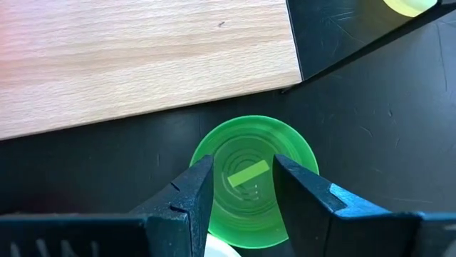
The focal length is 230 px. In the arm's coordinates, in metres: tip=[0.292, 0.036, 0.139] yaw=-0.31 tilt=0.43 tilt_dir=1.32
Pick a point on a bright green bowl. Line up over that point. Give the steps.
Bright green bowl: pixel (254, 178)
Where the gripper would land: (241, 155)
Gap right in the image ≈ 0.013 m
Gap up in the image ≈ -0.024 m
Image right, in the arm's axes = (cos(yaw), sin(yaw)) = (cos(-0.31), sin(-0.31)) = (0.952, -0.305)
Image up, in the arm's axes = (-sin(yaw), cos(yaw)) = (0.305, 0.952)
Move = gap right × image right + gap up × image up = 0.013 × (0.952, -0.305) + (-0.024) × (0.305, 0.952) = (0.005, -0.027) m
Target = tip + move = (0.292, 0.036) + (0.005, -0.027) = (0.297, 0.009) m
Distance to move = √(0.005² + (-0.027)²) = 0.027 m
Lined up before moving (within 0.02 m)? 0.027 ≥ 0.02, so no
